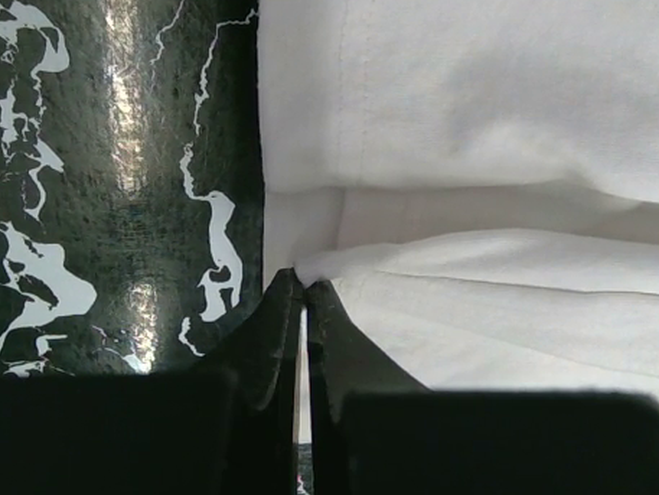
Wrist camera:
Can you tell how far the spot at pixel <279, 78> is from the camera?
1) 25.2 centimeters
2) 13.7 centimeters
2) 13.7 centimeters

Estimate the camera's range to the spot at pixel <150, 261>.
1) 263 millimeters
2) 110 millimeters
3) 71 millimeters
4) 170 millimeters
4) 170 millimeters

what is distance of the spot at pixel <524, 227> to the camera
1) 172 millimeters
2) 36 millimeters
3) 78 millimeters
1) 172 millimeters

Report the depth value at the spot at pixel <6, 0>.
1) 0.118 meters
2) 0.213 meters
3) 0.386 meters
1) 0.118 meters

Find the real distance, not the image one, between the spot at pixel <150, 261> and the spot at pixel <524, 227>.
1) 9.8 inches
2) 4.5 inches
2) 4.5 inches

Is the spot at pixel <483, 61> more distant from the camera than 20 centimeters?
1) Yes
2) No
2) No

